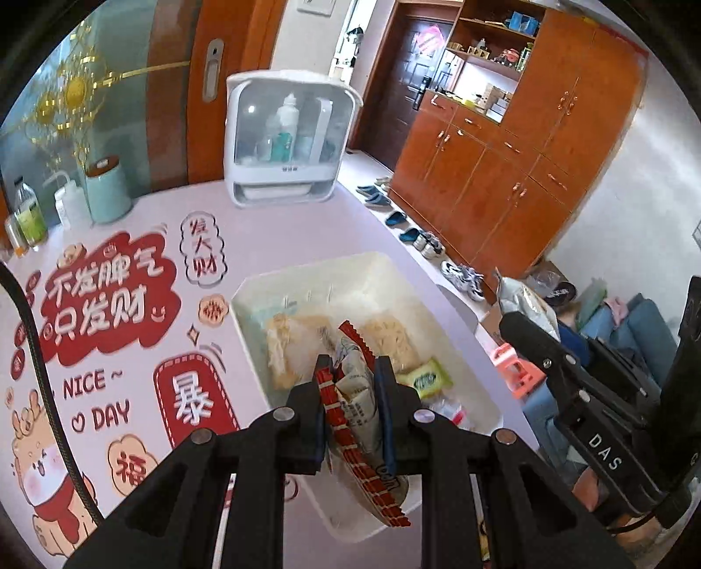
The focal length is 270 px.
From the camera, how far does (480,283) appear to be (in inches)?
66.78

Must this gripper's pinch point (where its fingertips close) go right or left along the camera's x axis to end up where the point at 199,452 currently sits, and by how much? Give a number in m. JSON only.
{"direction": "left", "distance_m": 0.042}

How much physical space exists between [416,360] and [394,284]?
11.8 cm

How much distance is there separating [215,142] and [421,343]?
0.636 m

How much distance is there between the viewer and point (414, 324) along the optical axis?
0.383 metres

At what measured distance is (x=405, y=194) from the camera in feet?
6.841

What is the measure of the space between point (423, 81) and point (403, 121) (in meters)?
0.530

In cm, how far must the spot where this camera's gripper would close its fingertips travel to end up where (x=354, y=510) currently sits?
23.8

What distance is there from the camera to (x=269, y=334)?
323 mm

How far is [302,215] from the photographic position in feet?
1.868

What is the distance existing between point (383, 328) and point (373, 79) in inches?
122.26

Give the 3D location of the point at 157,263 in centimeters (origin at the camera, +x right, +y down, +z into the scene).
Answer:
(-33.9, -5.8, 38.8)

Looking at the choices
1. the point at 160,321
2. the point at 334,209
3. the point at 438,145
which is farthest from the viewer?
the point at 438,145

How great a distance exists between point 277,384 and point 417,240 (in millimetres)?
1733

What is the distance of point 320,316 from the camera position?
0.383m

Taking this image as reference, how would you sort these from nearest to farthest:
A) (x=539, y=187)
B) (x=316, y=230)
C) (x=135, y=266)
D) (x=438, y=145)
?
(x=135, y=266)
(x=316, y=230)
(x=539, y=187)
(x=438, y=145)

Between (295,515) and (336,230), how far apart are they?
513mm

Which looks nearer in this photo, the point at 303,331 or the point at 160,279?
the point at 303,331

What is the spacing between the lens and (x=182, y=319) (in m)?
0.342

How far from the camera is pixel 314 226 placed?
551 mm

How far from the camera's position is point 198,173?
1.847ft

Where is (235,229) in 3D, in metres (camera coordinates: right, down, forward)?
(-0.224, -0.134, 0.490)

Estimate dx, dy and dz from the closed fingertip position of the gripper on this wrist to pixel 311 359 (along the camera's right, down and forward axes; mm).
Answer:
(-46, 45, 202)

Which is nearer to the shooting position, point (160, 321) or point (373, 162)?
point (160, 321)

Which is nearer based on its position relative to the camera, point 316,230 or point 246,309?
point 246,309

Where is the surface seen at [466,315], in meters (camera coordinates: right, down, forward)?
(0.445, 0.072, 0.952)

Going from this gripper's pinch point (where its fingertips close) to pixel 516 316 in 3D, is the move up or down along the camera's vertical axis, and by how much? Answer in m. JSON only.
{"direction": "up", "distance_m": 0.024}
